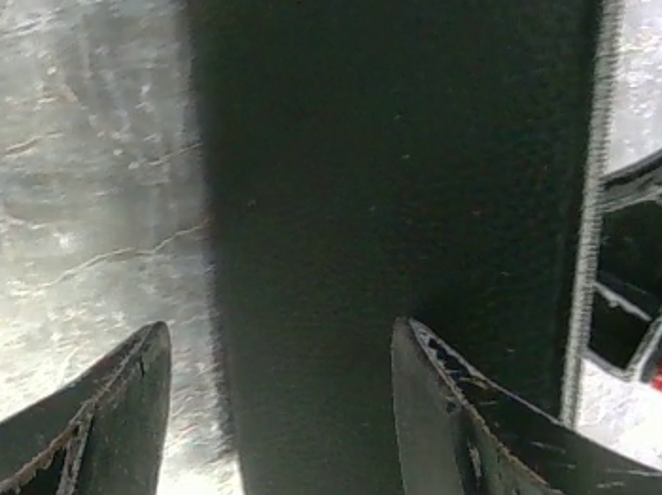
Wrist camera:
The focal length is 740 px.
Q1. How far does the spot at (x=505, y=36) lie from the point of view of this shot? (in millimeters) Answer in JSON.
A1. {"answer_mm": 131}

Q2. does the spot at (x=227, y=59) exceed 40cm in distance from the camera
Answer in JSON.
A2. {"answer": false}

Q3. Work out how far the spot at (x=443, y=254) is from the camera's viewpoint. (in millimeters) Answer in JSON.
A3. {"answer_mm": 153}

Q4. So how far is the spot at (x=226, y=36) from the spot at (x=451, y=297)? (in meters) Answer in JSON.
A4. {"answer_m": 0.084}

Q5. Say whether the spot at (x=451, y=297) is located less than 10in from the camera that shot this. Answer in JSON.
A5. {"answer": true}

